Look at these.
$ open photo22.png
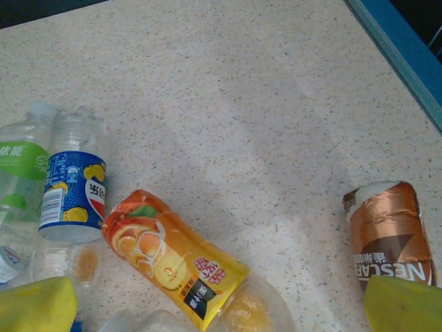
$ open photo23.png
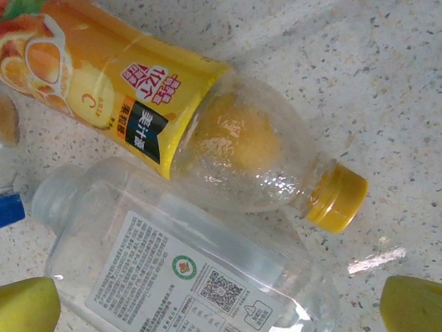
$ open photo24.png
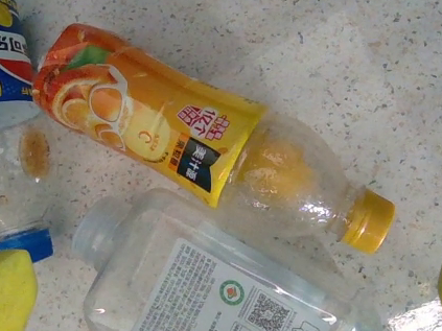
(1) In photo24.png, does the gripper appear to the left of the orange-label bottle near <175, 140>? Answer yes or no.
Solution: no
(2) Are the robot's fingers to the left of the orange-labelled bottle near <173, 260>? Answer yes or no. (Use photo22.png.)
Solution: no
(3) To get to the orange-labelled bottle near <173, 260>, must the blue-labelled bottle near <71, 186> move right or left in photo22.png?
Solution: right
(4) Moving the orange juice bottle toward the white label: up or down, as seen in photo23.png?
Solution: down
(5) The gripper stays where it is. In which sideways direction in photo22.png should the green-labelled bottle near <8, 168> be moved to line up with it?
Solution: right
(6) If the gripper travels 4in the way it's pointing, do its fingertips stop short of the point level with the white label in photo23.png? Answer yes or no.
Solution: no
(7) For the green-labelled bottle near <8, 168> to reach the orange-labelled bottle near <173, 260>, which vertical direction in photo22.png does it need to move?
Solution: down
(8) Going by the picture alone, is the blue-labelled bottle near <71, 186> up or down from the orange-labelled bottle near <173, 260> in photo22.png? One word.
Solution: up
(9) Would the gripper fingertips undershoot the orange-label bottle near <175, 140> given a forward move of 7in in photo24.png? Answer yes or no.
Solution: no
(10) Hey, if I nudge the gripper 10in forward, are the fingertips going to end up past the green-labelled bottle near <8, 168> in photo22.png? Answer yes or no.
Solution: yes
